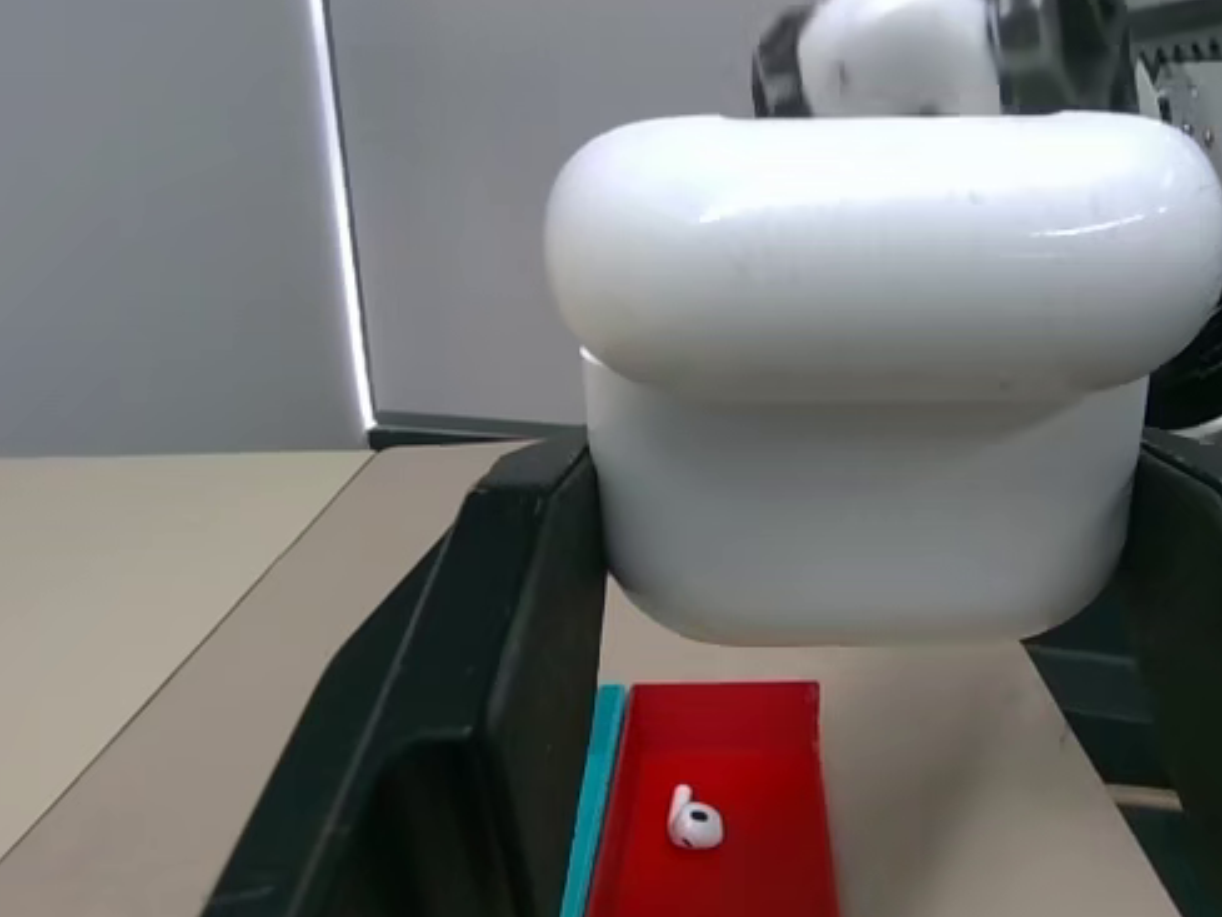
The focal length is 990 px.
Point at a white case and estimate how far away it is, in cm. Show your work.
Location: (870, 391)
Edges: (586, 382), (1146, 378)
Size in the image = sqrt((1146 - 586)**2 + (382 - 378)**2) = 560 px
Actual size ~ 4.7 cm
Depth = focal length * actual size / size in the image = 990 * 4.7 / 560 = 8.3 cm
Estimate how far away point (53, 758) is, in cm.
38.7
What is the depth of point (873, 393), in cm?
7.7
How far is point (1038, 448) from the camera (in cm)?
8.4
